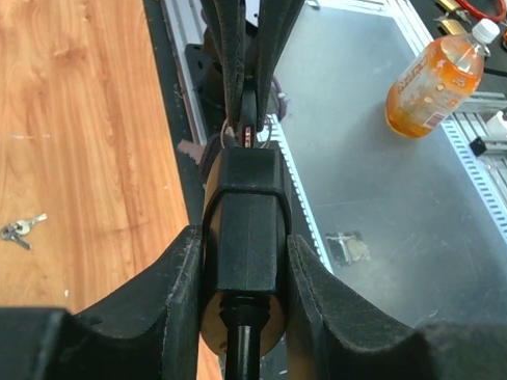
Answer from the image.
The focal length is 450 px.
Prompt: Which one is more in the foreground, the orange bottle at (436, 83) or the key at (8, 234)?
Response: The key

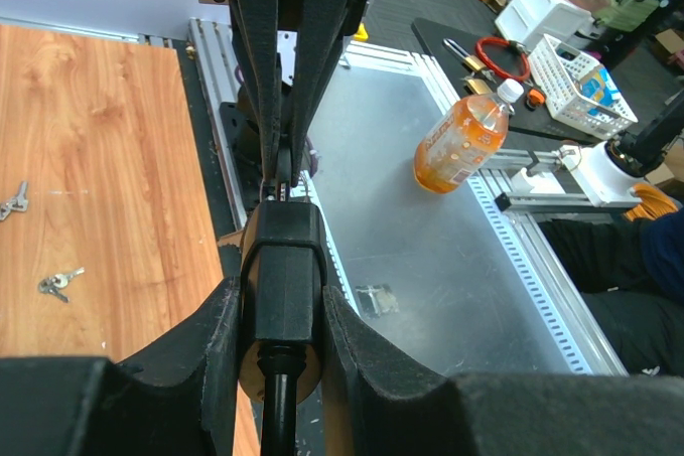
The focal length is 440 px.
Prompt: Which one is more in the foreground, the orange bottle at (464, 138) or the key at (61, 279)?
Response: The key

